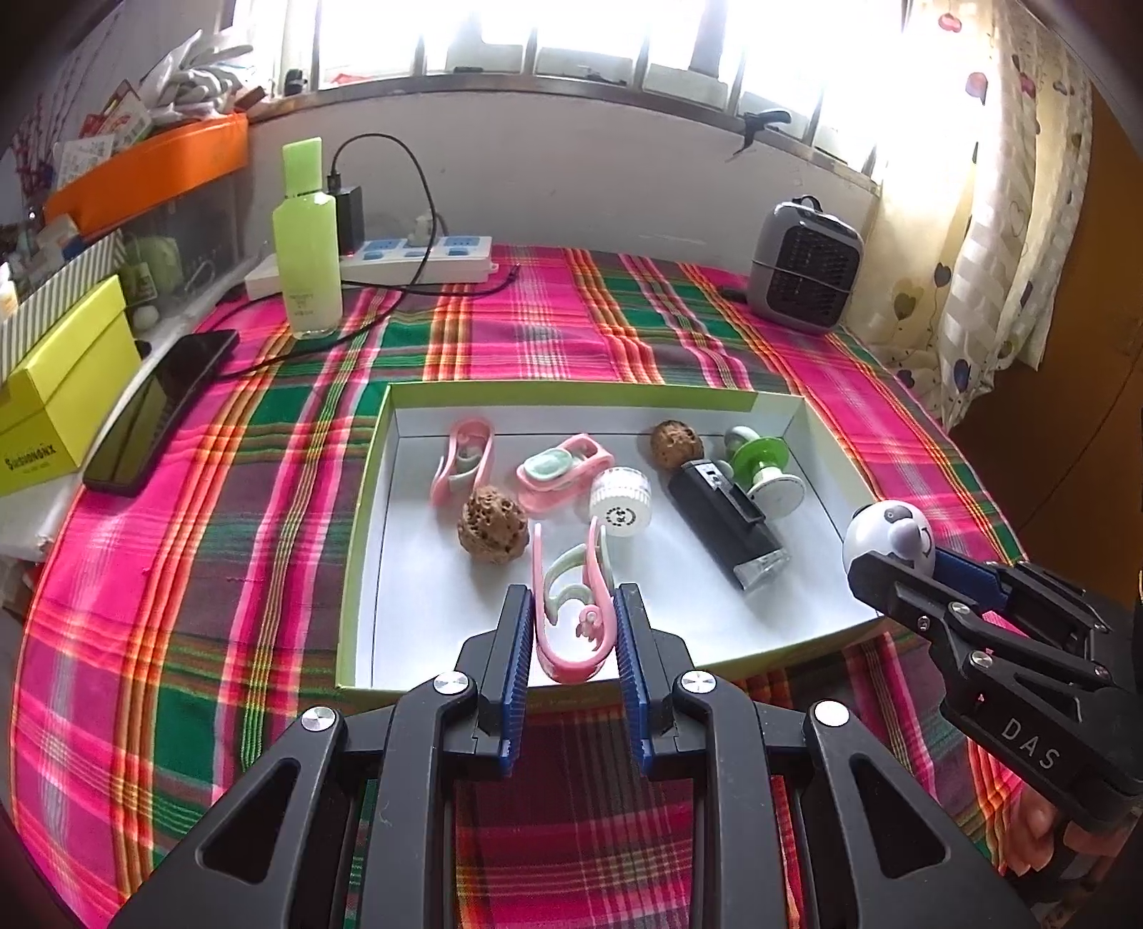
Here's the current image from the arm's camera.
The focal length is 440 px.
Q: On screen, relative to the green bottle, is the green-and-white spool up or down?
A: down
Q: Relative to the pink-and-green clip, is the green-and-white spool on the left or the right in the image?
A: right
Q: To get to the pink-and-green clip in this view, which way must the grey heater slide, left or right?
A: left
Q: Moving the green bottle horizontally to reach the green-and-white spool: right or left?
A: right
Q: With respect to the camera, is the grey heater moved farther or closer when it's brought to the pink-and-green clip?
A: closer
